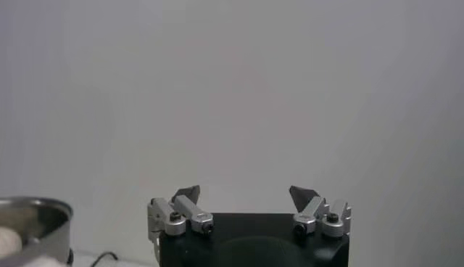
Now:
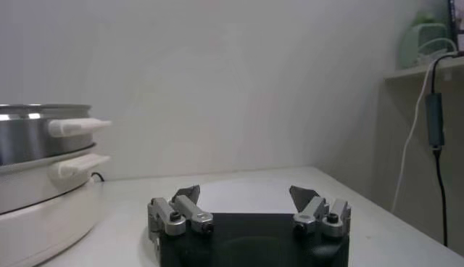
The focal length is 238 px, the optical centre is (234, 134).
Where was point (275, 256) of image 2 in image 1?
on the gripper
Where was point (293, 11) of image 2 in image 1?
[388, 76]
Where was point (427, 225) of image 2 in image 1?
out of view
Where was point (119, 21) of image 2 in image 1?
[158, 82]
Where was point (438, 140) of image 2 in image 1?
out of view
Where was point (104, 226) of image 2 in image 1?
out of view
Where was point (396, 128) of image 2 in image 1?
out of view
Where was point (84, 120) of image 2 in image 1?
out of view
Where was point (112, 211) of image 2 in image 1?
out of view
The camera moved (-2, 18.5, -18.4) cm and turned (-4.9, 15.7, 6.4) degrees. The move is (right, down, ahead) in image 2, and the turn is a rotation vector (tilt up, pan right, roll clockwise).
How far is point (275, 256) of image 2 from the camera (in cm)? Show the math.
In image 1: it moves with the camera, so can't triangulate
Estimated depth ≈ 12.2 cm
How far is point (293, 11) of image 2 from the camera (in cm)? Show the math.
In image 1: (388, 76)
Lens distortion: small
Without the rotation = (388, 76) rotated by (4.9, -15.7, -6.4) degrees = (303, 50)
Disparity in y = 50 − 11 = 39 px
Pixels from centre = 50 − 134 = -84 px
Depth = (focal length × move down − pixels from centre × move ahead) / disparity = (238 × 18.5 − (-84) × (-18.4)) / 39 = (4403 − 1545.6) / 39 = 2857.4 / 39 = 73.3 cm
